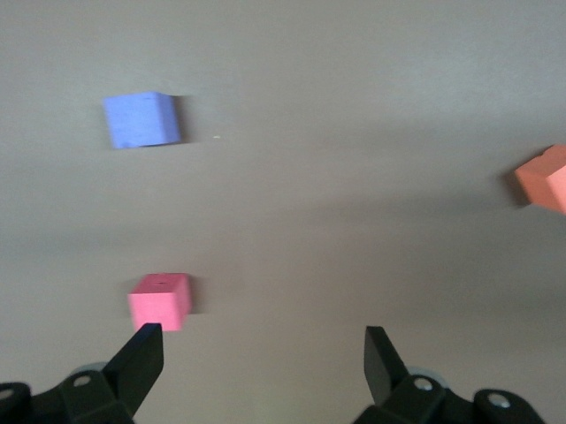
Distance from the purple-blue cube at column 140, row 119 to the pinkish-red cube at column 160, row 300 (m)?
0.235 m

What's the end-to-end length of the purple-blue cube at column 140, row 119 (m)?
0.084 m

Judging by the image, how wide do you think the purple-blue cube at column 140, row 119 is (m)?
0.060 m

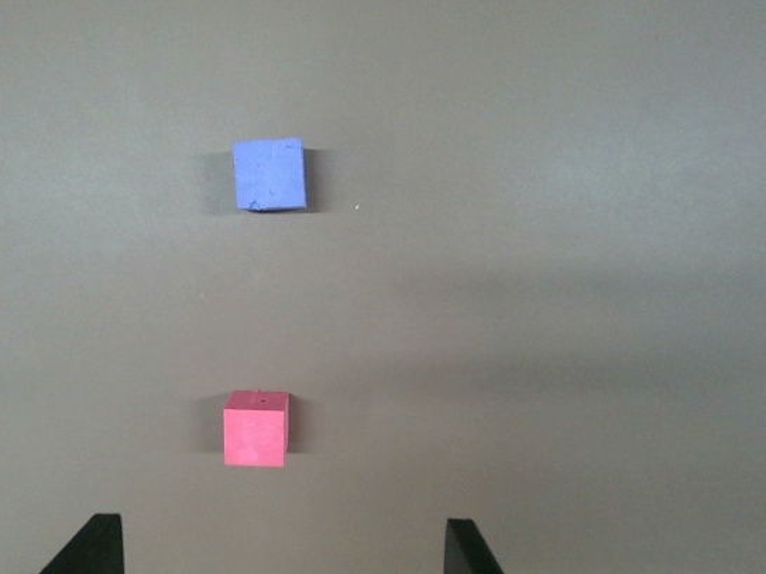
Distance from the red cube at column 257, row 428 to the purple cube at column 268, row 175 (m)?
0.239 m

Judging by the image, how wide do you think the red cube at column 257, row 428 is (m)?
0.065 m

